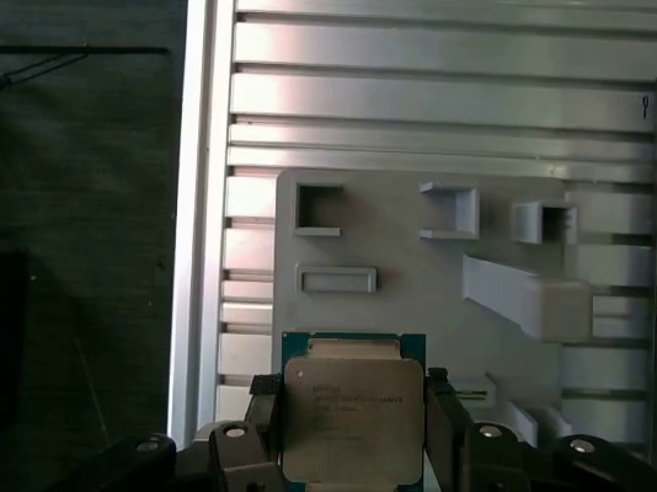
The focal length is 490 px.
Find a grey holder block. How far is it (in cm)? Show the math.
Location: (550, 308)
Opposite edges: (520, 328), (532, 271)
Apparent span = sqrt((532 - 520)^2 + (328 - 271)^2) = 58 px
Physical span: about 2.8 cm
Depth = focal length * physical span / apparent span = 490 * 2.8 / 58 = 23.7 cm
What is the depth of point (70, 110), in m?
1.23
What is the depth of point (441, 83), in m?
0.38
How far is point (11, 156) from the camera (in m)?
1.23
